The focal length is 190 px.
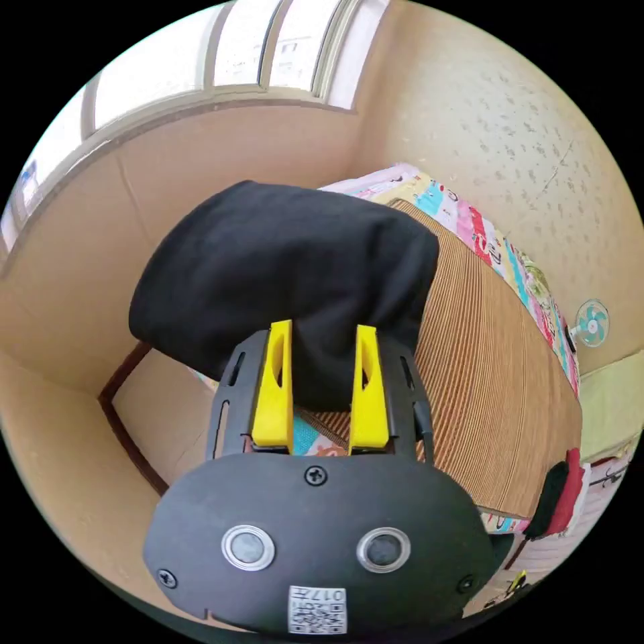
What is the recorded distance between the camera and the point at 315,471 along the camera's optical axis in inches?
1.87

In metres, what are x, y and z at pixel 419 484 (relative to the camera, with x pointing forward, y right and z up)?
(0.042, 0.029, -0.047)

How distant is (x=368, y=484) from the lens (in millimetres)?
43

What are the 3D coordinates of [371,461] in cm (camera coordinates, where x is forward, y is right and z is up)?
(4.8, 1.4, -4.0)

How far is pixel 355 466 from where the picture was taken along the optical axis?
48mm

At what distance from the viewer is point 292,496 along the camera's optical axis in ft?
0.133

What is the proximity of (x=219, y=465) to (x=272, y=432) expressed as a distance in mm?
23

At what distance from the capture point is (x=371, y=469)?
1.83 inches

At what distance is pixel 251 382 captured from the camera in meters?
0.079

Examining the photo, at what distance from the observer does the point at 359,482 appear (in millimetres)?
44

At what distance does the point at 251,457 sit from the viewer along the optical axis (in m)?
0.049

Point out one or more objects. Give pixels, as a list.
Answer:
- bamboo mat (496, 376)
- wall fan (590, 323)
- patterned sheet (469, 221)
- black pants (282, 268)
